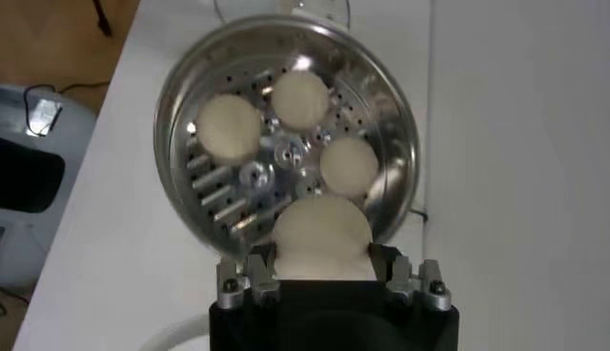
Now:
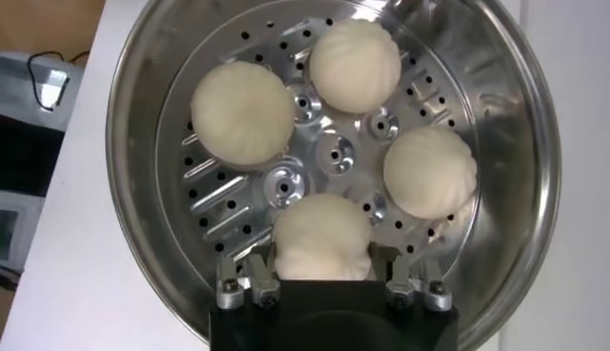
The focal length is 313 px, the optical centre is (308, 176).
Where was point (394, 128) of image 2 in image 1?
[327, 137]
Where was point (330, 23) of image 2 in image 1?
[284, 71]
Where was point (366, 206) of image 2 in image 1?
[309, 188]
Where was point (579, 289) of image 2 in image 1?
[467, 255]
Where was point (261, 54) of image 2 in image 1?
[240, 91]
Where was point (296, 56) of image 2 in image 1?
[263, 91]
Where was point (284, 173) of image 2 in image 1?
[254, 165]
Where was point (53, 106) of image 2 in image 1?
[45, 132]
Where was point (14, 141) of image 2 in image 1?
[12, 162]
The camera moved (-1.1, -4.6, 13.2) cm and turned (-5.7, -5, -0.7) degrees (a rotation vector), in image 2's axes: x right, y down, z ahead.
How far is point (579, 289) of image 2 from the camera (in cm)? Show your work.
Same point in image 1: (467, 255)
Lens distortion: small
With the camera's turn undone = (467, 255) rotated by (5.7, 5, 0.7) degrees = (498, 228)
Parallax in x = 498 − 579 = -81 px
Pixels from centre = 498 − 308 = 190 px
Depth = (focal length × move right − pixels from centre × move ahead) / parallax = (313 × (-1.1) − 190 × 13.2) / (-81) = (-344.3 − 2508) / (-81) = -2852.3 / (-81) = 35.2 cm
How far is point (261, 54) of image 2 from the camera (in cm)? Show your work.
Same point in image 1: (240, 91)
Lens distortion: small
With the camera's turn undone = (240, 91) rotated by (5.7, 5, 0.7) degrees = (268, 57)
Parallax in x = 268 − 261 = 7 px, too small to triangulate
Depth by eye ≈ 26.7 cm
